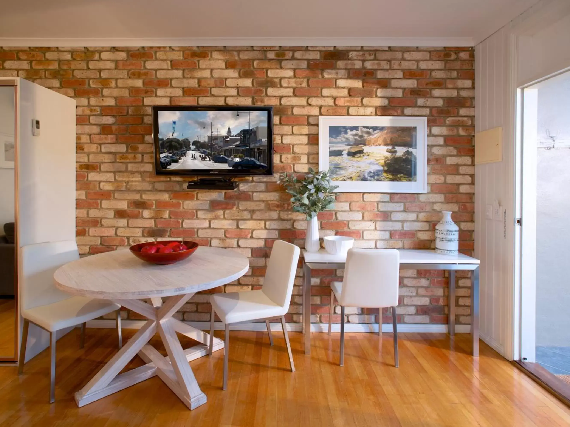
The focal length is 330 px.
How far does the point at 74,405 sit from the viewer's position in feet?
6.34

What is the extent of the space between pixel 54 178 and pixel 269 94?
1960mm

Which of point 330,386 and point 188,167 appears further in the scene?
point 188,167

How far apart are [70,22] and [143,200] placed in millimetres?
1530

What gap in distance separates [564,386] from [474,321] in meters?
0.61

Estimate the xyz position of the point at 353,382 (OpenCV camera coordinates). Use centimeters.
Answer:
(46, 114, 224)

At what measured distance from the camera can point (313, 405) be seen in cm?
198

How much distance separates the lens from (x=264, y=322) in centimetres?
299

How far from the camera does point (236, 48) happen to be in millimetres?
2929

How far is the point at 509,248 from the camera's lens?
2.58m

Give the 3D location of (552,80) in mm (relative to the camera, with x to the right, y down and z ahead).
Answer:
(1835, -916, 2326)

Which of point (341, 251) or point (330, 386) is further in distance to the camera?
point (341, 251)

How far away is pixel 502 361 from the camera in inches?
101

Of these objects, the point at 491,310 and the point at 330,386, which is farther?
the point at 491,310

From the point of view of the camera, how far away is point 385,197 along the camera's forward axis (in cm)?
302

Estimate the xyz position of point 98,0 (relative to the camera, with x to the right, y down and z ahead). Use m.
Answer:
(-1.33, -1.51, 2.29)

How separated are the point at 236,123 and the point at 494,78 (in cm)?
215

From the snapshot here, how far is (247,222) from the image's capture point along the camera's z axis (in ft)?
9.82

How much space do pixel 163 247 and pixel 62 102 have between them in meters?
1.75

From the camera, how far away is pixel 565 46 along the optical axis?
2.15 meters

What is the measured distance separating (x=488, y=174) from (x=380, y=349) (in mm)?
1715
